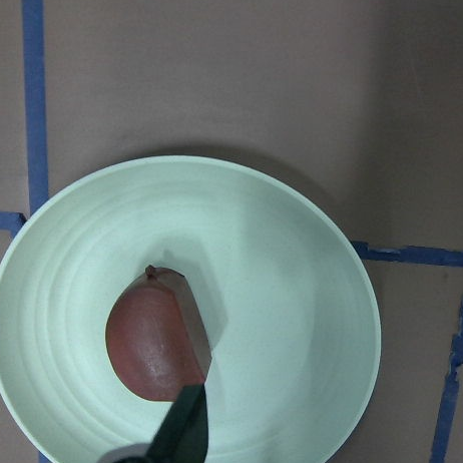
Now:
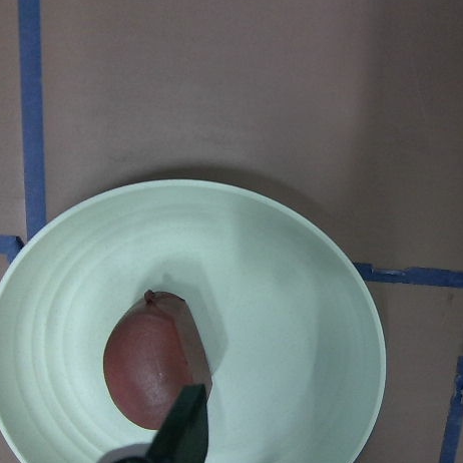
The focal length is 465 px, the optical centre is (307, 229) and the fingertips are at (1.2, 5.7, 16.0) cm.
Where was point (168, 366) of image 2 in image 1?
[170, 338]
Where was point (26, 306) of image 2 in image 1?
[29, 281]
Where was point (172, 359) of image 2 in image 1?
[174, 331]
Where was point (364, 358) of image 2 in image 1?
[359, 334]
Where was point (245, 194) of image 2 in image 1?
[244, 171]
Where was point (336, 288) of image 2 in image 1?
[333, 266]
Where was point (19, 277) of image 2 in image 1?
[22, 252]
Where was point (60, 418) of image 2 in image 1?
[62, 391]
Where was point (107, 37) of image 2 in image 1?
[108, 17]
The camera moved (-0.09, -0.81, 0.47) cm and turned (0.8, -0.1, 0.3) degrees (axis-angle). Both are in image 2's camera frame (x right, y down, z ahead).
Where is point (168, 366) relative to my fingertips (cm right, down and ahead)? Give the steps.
Same point in image 1: (170, 338)
Lens distortion: small
Without the rotation = (170, 338) rotated by (-0.8, 0.1, -0.3) degrees = (171, 346)
Shift in y = 346 - 366 = -20 px
Pixels from centre = 346 - 229 = 117 px
Depth = (focal length · move down - pixels from centre · move ahead) / shift = (465 · (-0.81) - 117 · 0.47) / (-20) = (-376.65 - 54.99) / (-20) = -431.64 / (-20) = 21.6 cm
Right of the camera = (x - centre x) · depth / focal length = (168 - 307) · 21.6 / 465 = -6.5 cm
Down from the camera = (y - centre y) · depth / focal length = (366 - 229) · 21.6 / 465 = 6.4 cm
From the fingertips = (right, down, depth) - fingertips = (-6.5, 6.4, 21.6) - (1.2, 5.7, 16.0) = (-7.7, 0.7, 5.6) cm
Between the fingers? no
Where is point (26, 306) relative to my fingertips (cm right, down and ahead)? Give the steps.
Same point in image 1: (29, 281)
Lens distortion: small
Without the rotation = (29, 281) rotated by (-0.8, 0.1, -0.3) degrees = (30, 289)
Shift in y = 289 - 306 = -17 px
Pixels from centre = 289 - 229 = 60 px
Depth = (focal length · move down - pixels from centre · move ahead) / shift = (465 · (-0.81) - 60 · 0.47) / (-17) = (-376.65 - 28.2) / (-17) = -404.85 / (-17) = 23.8 cm
Right of the camera = (x - centre x) · depth / focal length = (26 - 307) · 23.8 / 465 = -14.4 cm
Down from the camera = (y - centre y) · depth / focal length = (306 - 229) · 23.8 / 465 = 3.9 cm
From the fingertips = (right, down, depth) - fingertips = (-14.4, 3.9, 23.8) - (1.2, 5.7, 16.0) = (-15.6, -1.8, 7.8) cm
Between the fingers? no
